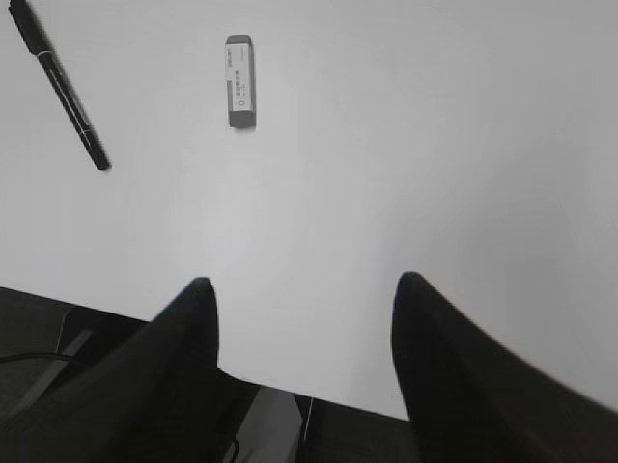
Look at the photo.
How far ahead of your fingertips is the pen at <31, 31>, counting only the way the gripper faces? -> The pen at <31, 31>: 246 millimeters.
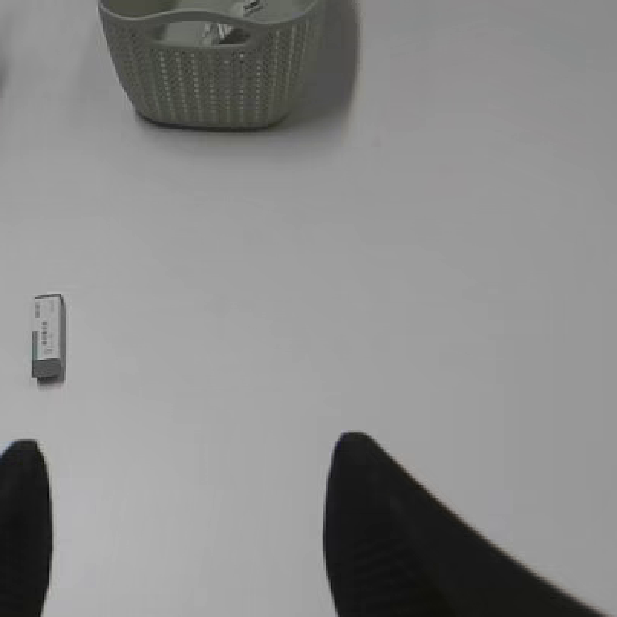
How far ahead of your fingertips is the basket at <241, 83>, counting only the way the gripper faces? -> The basket at <241, 83>: 410 millimeters.
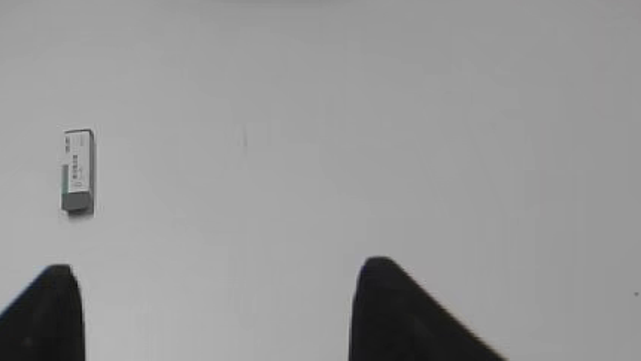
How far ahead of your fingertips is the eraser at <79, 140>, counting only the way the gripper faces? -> The eraser at <79, 140>: 304 millimeters.
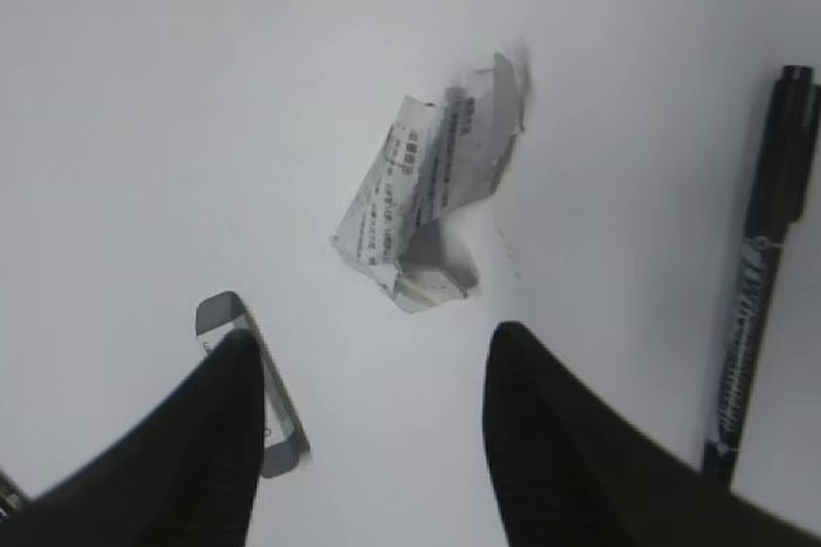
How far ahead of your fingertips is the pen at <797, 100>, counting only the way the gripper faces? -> The pen at <797, 100>: 80 millimeters.
